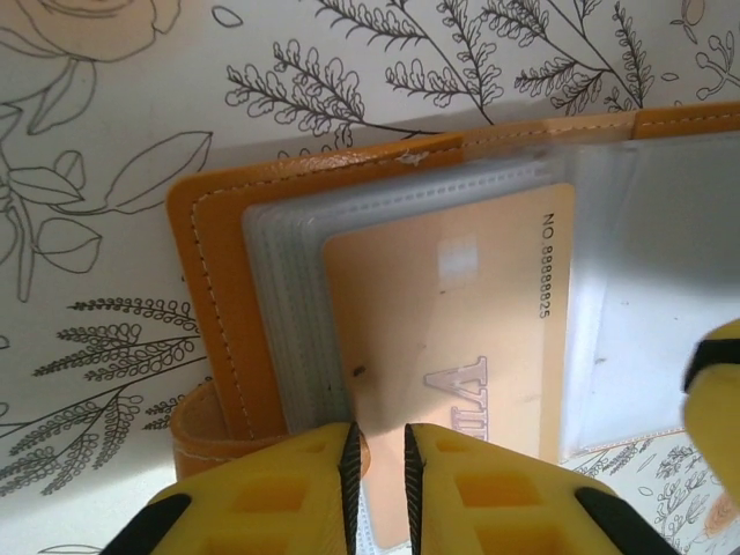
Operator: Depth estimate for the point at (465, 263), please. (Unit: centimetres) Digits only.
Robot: 9.0
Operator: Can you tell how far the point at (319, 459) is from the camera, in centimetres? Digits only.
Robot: 7.3
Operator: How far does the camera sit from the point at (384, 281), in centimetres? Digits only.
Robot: 8.5
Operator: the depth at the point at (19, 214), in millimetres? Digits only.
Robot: 69
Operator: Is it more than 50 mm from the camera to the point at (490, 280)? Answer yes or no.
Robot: yes
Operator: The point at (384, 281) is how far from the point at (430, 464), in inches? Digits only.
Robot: 1.3
